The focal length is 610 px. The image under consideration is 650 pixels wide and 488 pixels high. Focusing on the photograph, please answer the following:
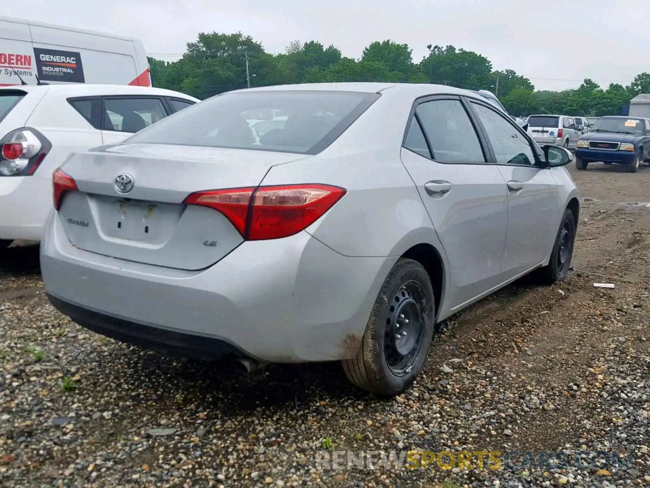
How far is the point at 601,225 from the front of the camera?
8383 millimetres

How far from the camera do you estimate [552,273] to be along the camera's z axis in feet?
16.7

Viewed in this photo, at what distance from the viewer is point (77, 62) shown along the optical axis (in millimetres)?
10750

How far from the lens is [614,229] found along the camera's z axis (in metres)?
8.02

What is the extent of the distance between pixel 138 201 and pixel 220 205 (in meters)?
0.42

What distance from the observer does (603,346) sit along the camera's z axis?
3887mm

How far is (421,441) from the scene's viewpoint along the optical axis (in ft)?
8.98

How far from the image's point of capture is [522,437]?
2.80 metres

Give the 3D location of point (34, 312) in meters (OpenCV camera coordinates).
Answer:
(-1.98, 0.47, 4.18)

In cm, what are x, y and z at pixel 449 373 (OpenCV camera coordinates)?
(70, 73, 345)

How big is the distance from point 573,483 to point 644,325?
221cm

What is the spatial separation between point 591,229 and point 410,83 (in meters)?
5.47

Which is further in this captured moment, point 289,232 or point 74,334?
point 74,334

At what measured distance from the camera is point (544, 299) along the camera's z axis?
4891 millimetres

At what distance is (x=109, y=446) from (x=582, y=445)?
2064mm

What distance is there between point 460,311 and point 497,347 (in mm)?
687

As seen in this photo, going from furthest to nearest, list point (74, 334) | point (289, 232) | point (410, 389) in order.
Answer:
point (74, 334) → point (410, 389) → point (289, 232)

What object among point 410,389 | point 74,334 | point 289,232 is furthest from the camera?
point 74,334

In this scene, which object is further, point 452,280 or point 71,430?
point 452,280

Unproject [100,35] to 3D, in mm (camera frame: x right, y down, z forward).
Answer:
(-4093, -3796, 11195)

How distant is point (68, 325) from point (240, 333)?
6.59 ft

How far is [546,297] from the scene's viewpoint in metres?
4.93

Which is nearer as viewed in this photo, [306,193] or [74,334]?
[306,193]
